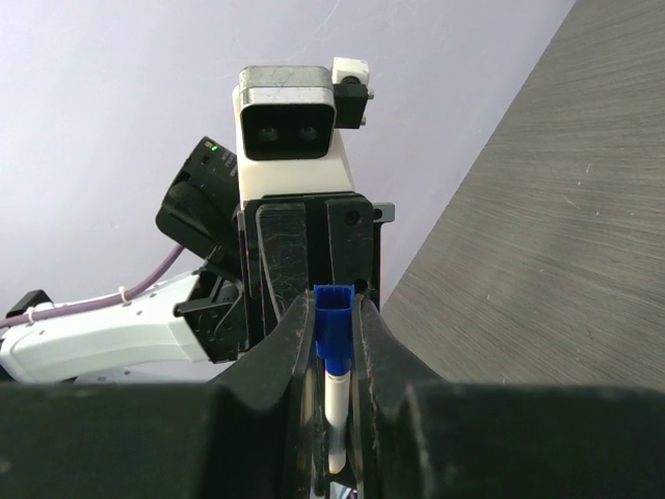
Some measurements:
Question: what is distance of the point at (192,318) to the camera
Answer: 32.0 centimetres

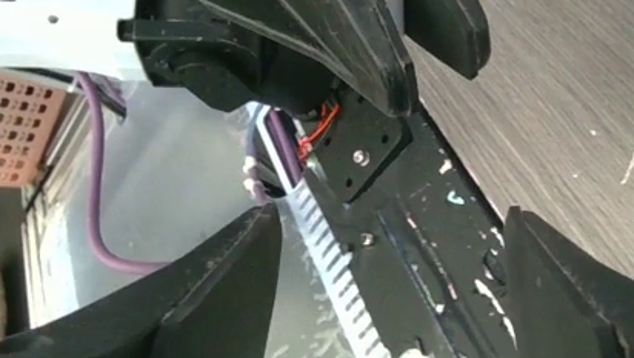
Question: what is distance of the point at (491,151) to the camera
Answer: 36.2 centimetres

